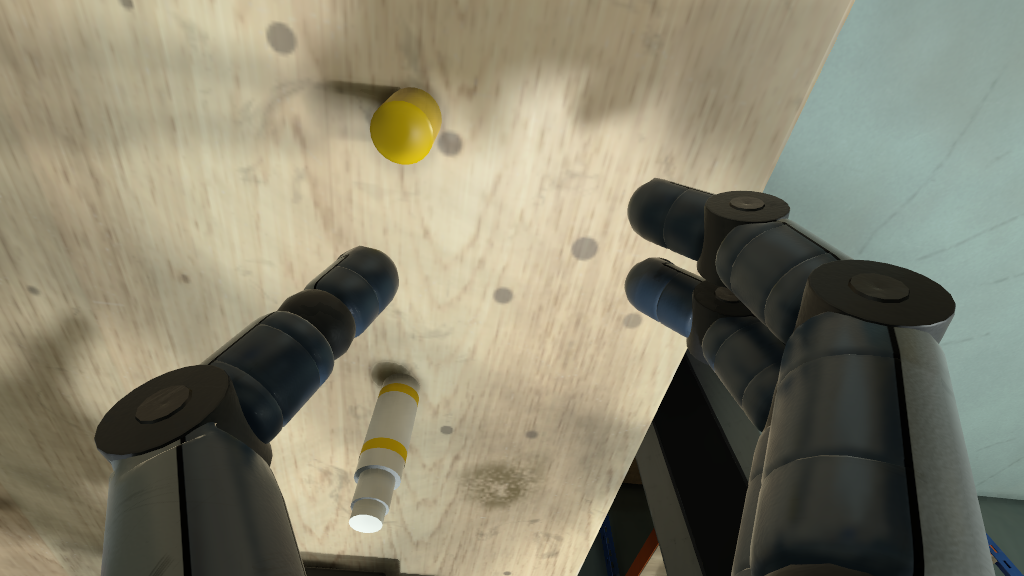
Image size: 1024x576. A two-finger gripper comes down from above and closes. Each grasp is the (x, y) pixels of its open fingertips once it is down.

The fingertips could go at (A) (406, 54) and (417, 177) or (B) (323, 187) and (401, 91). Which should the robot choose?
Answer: A

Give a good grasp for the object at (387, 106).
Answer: [[364, 81], [454, 154]]

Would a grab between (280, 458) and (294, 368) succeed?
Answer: No

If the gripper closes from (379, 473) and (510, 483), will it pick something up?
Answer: No

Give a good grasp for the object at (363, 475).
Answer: [[336, 457], [423, 473]]

